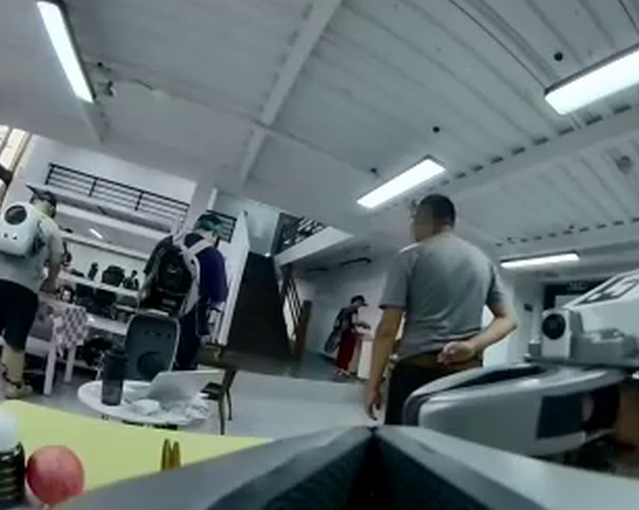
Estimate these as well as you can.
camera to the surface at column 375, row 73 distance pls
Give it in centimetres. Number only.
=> 187.5
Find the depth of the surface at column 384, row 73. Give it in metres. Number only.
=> 1.858
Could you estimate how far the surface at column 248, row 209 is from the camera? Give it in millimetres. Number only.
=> 4918
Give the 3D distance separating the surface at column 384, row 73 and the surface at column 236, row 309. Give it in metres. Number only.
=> 4.358
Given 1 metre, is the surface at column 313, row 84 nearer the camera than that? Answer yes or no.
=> No.
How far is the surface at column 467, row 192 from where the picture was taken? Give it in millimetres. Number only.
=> 2639
